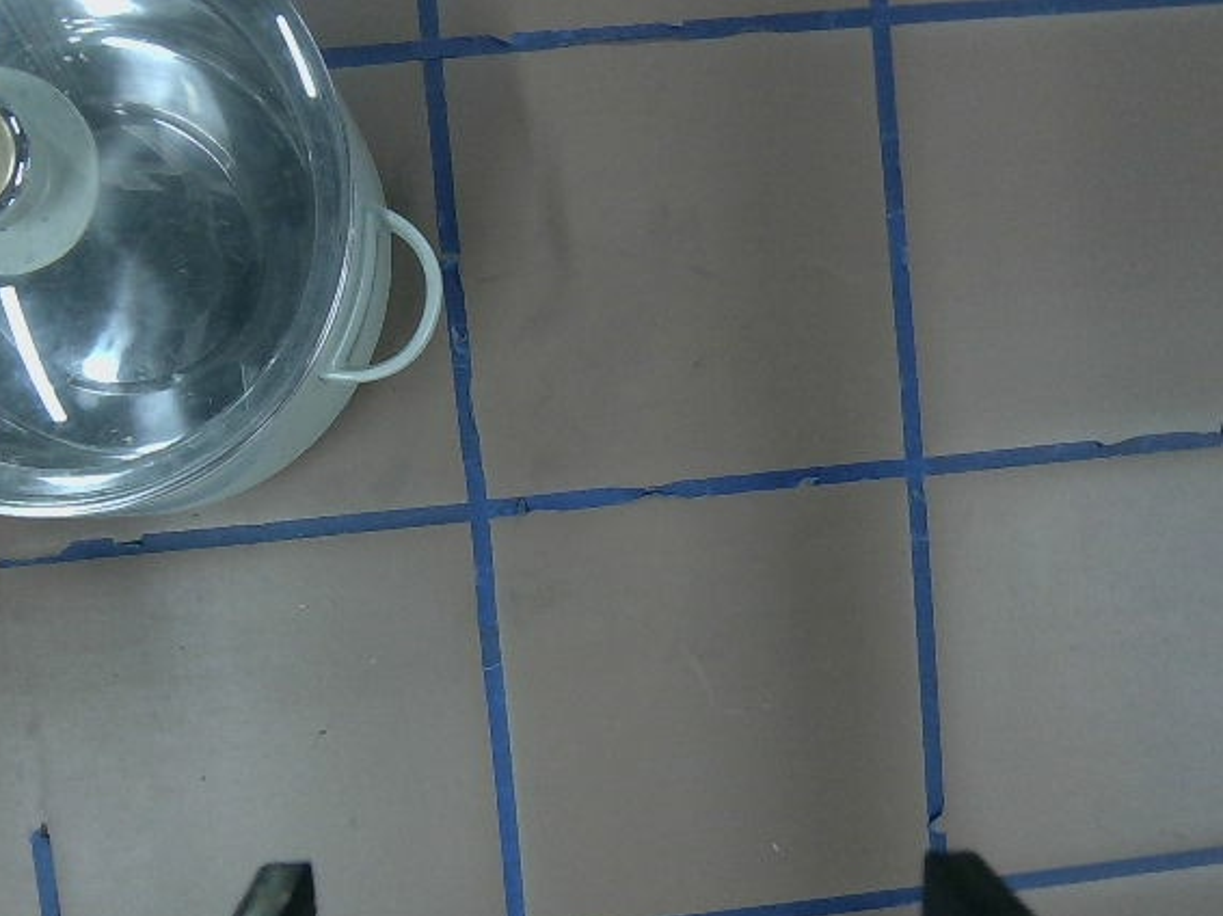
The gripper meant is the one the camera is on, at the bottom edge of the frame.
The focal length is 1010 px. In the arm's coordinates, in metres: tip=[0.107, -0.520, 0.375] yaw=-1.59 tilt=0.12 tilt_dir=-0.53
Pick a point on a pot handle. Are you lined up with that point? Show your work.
Pot handle: at (400, 230)
Spot straight below the gripper: (522, 624)
Gap right in the image ≈ -0.049 m
Gap up in the image ≈ 0.173 m
Image right, in the arm's axes = (cos(yaw), sin(yaw)) = (cos(-1.59), sin(-1.59)) = (-0.019, -1.000)
Image up, in the arm's axes = (-sin(yaw), cos(yaw)) = (1.000, -0.019)
Move = gap right × image right + gap up × image up = -0.049 × (-0.019, -1.000) + 0.173 × (1.000, -0.019) = (0.174, 0.046) m
Goal = tip + move = (0.107, -0.520) + (0.174, 0.046) = (0.281, -0.474) m
Distance to move = √(0.174² + 0.046²) = 0.180 m
Lined up (within 0.02 m)? 0.180 ≥ 0.02, so no
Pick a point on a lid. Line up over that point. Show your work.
Lid: at (55, 355)
Spot straight below the gripper: (522, 624)
Gap right in the image ≈ -0.207 m
Gap up in the image ≈ 0.134 m
Image right, in the arm's axes = (cos(yaw), sin(yaw)) = (cos(-1.59), sin(-1.59)) = (-0.019, -1.000)
Image up, in the arm's axes = (-sin(yaw), cos(yaw)) = (1.000, -0.019)
Move = gap right × image right + gap up × image up = -0.207 × (-0.019, -1.000) + 0.134 × (1.000, -0.019) = (0.138, 0.204) m
Goal = tip + move = (0.107, -0.520) + (0.138, 0.204) = (0.245, -0.316) m
Distance to move = √(0.138² + 0.204²) = 0.246 m
Lined up to begin with (within 0.02 m)? 0.246 ≥ 0.02, so no
